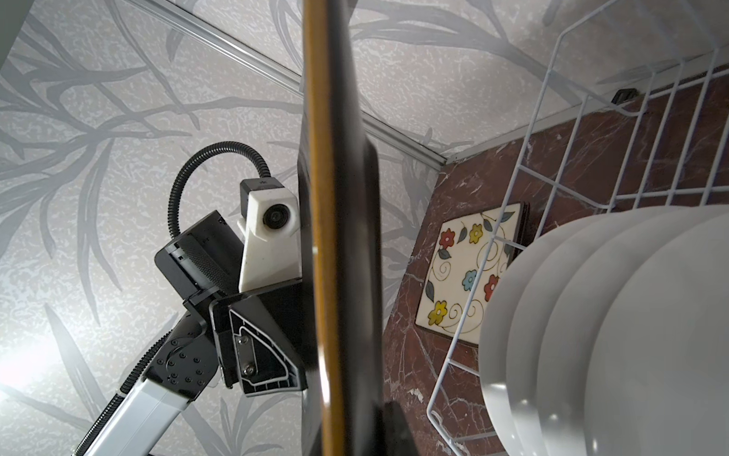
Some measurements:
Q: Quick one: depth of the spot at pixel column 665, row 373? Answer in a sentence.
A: I'd estimate 133 millimetres.
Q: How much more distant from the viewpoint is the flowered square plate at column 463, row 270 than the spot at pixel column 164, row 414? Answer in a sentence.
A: The gap is 239 millimetres.
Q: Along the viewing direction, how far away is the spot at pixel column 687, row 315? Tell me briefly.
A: Estimated at 136 millimetres.
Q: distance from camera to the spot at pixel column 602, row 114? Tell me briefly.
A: 426 millimetres.
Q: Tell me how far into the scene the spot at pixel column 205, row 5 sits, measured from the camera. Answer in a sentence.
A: I'd say 634 millimetres.
